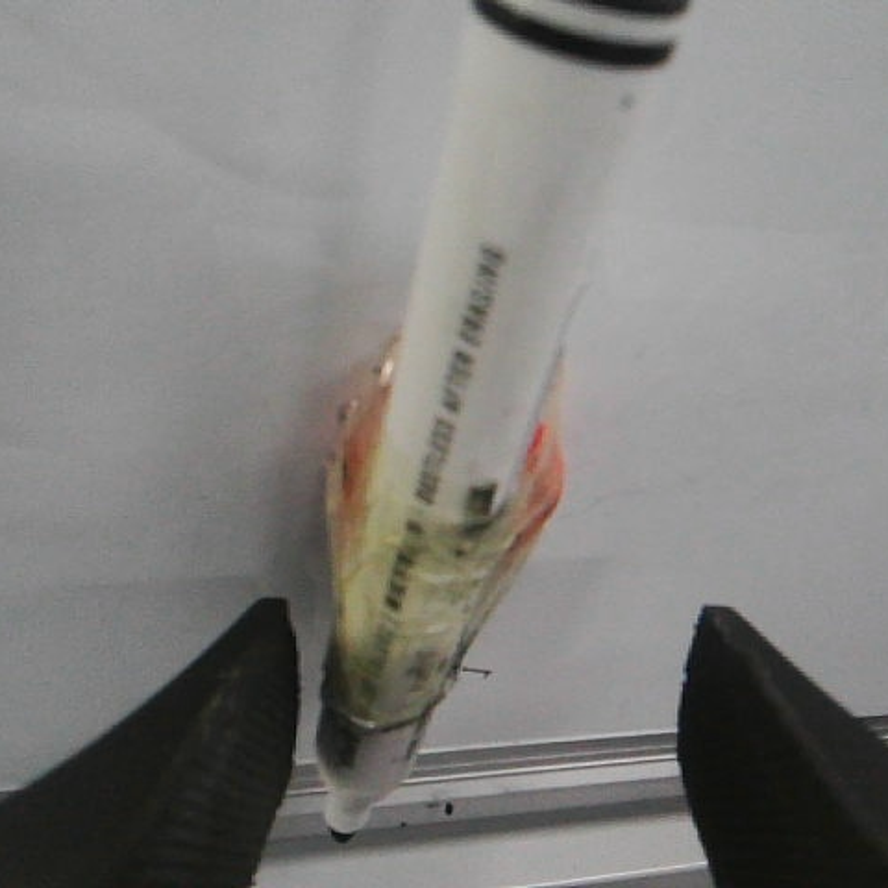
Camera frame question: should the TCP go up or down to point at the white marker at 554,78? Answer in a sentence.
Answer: Per the wrist feed, pointing the jaws at the white marker at 554,78 needs a move up.
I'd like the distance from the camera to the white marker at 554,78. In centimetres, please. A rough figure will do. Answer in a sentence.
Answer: The image puts the white marker at 554,78 at a depth of 7 centimetres.
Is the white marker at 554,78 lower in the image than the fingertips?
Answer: No.
